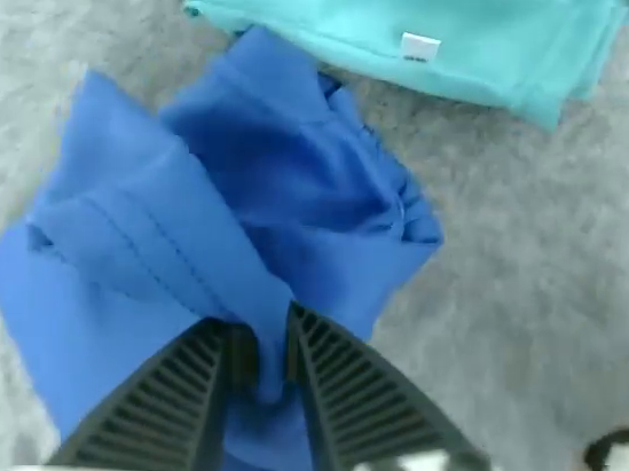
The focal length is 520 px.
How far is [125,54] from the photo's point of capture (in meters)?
0.237

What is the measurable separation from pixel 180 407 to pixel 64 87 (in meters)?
0.198

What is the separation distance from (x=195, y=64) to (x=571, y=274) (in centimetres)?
19.0

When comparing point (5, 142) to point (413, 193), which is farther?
point (5, 142)

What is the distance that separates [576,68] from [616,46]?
5.7cm

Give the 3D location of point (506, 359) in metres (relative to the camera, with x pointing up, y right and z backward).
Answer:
(-0.053, 0.082, -0.225)

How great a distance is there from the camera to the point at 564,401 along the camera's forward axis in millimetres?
223

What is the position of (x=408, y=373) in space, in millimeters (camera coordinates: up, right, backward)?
(-60, 41, -227)

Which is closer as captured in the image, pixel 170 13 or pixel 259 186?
pixel 259 186

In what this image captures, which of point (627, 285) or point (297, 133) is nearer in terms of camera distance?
point (297, 133)

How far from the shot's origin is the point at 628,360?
0.224 metres

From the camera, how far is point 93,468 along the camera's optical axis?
0.256ft

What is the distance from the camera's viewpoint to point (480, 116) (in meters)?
0.231

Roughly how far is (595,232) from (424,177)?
76 mm

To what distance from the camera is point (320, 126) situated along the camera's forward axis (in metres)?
0.193

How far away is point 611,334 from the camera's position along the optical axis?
22.5 cm

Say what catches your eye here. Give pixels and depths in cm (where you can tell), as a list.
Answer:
- grey worktop (0, 88): 23.9 cm
- teal shirt (414, 21): 20.3 cm
- blue shirt (218, 204)

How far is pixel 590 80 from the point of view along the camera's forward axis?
0.648 ft
